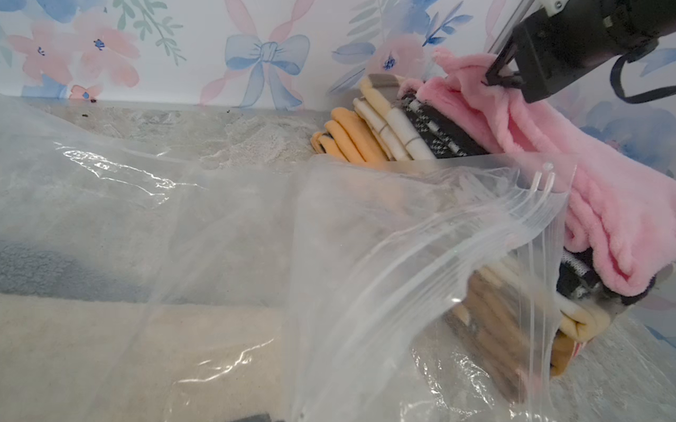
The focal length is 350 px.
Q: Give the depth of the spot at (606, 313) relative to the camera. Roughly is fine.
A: The depth is 39 cm.
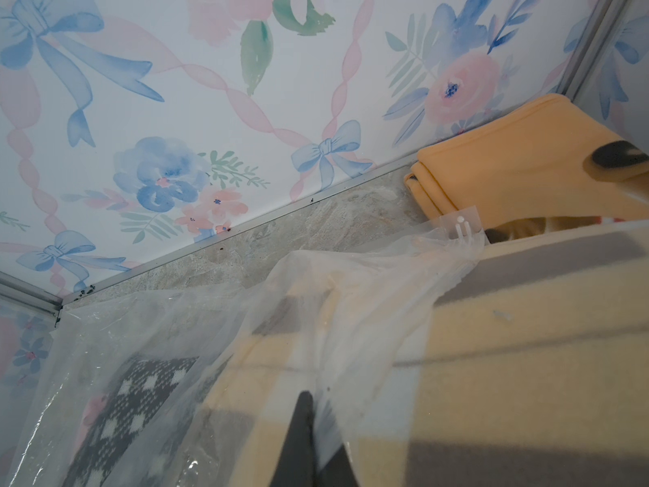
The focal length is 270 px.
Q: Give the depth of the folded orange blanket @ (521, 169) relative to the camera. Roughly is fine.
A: The depth is 45 cm.
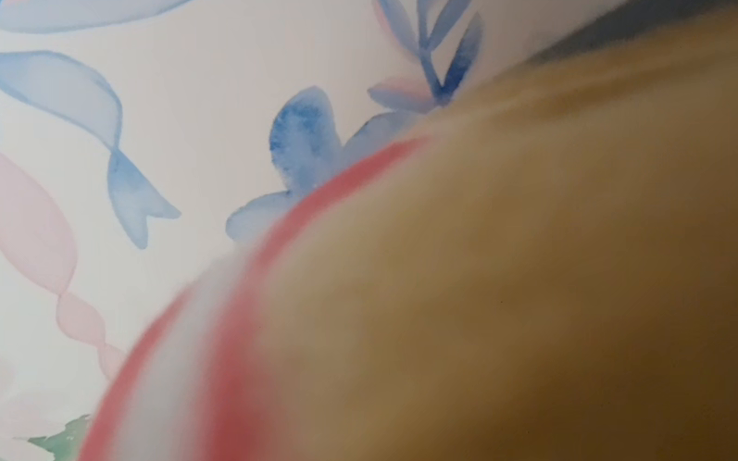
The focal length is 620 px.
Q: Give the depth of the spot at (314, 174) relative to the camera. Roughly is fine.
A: The depth is 37 cm.
